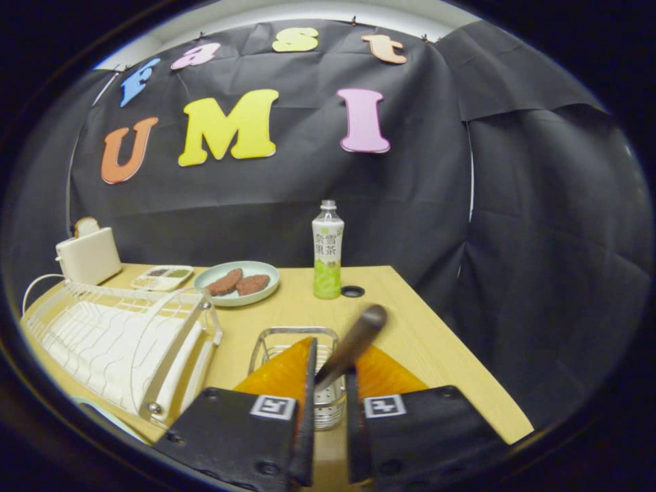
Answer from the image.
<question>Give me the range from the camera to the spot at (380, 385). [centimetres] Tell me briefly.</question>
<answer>7.8cm.</answer>
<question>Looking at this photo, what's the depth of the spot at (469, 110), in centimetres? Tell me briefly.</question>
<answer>I'd estimate 55.4cm.</answer>
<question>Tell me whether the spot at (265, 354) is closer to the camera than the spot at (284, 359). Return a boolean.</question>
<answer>false</answer>
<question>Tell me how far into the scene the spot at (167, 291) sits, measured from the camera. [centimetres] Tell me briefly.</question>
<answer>It's about 40.2cm away.</answer>
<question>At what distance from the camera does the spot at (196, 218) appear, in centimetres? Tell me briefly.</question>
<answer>Maybe 64.4cm.</answer>
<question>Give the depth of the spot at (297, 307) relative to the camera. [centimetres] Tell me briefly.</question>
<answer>It's about 39.7cm away.</answer>
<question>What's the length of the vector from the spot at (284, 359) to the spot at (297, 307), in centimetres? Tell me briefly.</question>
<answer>The distance is about 29.9cm.</answer>
